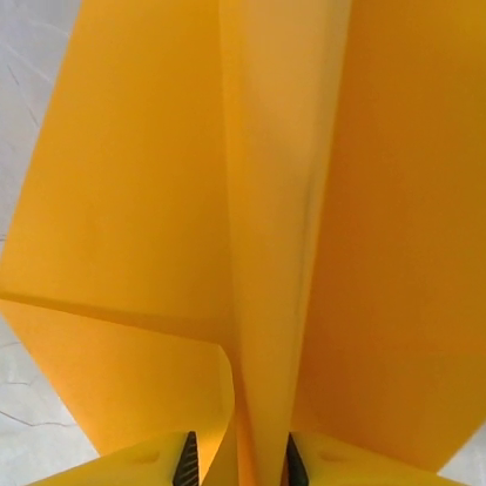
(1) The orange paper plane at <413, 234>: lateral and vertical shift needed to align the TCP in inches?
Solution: right 1.4 / up 1.6
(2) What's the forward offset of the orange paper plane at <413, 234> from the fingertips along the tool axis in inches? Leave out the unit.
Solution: 0.8
